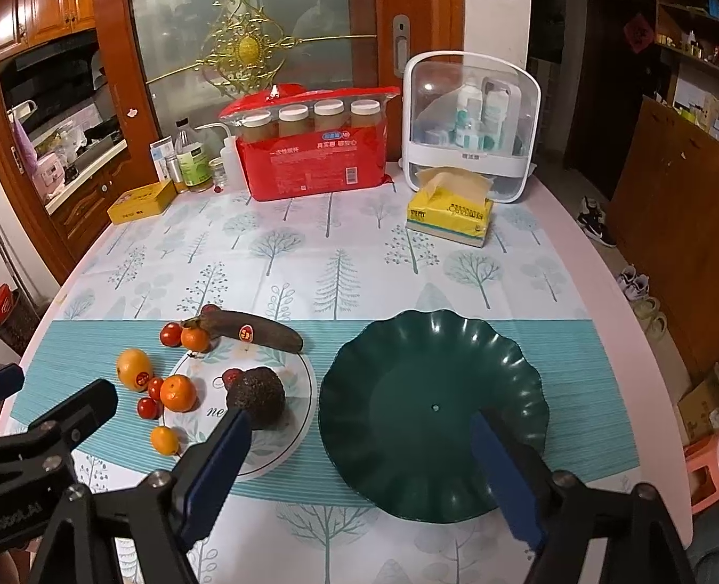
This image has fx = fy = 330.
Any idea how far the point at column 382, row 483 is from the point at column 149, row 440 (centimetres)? roughly 27.7 cm
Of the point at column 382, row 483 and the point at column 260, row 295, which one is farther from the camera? the point at column 260, row 295
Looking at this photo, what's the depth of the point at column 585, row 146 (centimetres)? roughly 237.3 cm
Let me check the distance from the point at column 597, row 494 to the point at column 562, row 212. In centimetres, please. roughly 70.3 cm
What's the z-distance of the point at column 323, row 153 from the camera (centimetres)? roughly 58.1 cm
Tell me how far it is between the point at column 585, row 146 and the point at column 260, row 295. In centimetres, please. roughly 334.9 cm
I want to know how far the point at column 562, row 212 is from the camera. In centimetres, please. roughly 60.2 cm
